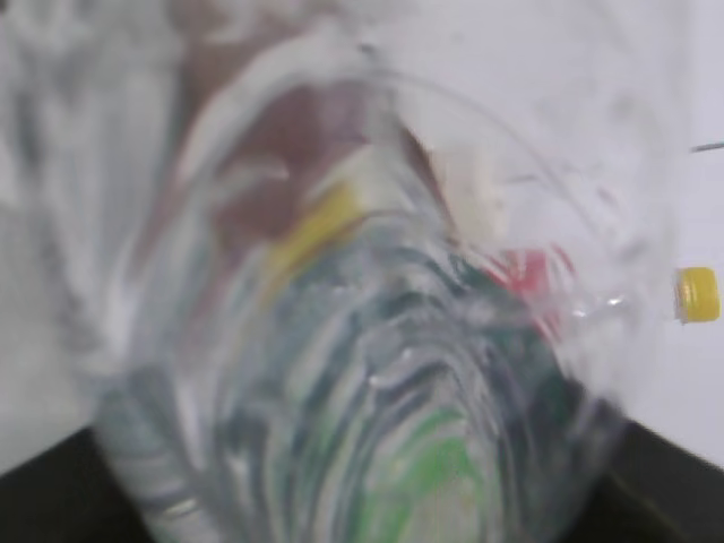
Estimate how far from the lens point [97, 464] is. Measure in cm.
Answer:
7.3 cm
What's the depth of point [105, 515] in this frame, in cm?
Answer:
6.6 cm
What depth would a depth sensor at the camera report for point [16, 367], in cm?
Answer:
17.2 cm
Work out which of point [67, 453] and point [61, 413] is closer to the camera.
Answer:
point [67, 453]
